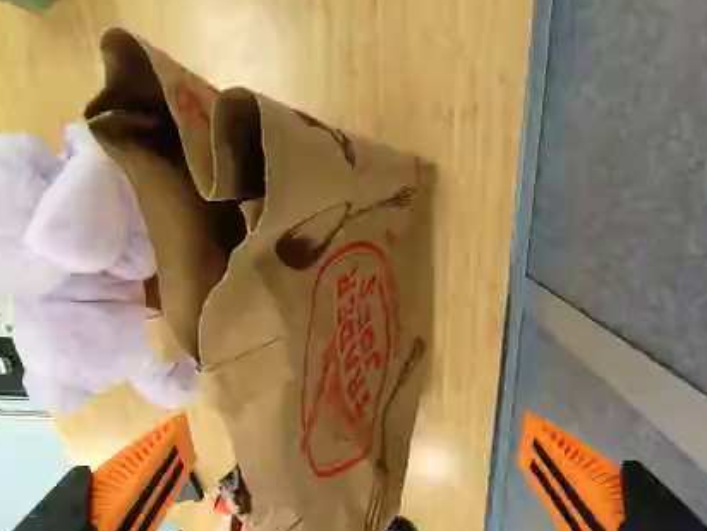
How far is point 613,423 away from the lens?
29.8cm

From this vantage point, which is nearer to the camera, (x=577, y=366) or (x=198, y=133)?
(x=198, y=133)

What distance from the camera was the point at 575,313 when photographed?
1.200 ft

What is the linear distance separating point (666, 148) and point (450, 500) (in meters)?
0.48

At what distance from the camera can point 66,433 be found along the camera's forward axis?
20.46 inches

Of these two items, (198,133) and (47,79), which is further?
(47,79)

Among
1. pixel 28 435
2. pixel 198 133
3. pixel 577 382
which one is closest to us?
pixel 198 133

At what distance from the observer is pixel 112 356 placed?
387mm

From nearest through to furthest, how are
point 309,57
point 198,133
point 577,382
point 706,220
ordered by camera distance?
point 198,133, point 706,220, point 577,382, point 309,57

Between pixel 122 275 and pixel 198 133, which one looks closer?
pixel 198 133

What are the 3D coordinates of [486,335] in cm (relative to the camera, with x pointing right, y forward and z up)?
(15.6, 47.3, -8.3)

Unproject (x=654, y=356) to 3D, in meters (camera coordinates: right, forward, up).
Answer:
(0.198, 0.259, -0.059)

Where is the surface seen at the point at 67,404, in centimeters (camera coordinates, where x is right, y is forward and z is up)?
(-27.3, 37.8, -13.2)

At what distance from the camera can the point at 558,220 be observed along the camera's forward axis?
1.349ft

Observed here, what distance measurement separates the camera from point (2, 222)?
299mm

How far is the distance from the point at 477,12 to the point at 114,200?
13.80 inches

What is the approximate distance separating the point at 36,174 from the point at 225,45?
0.660 feet

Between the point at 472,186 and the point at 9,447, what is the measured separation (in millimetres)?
1691

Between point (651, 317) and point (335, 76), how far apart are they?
33.4 centimetres

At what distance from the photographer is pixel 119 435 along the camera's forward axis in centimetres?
52.6

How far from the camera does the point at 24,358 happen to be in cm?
37.2

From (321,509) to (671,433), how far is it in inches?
8.97

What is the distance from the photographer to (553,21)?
16.85 inches
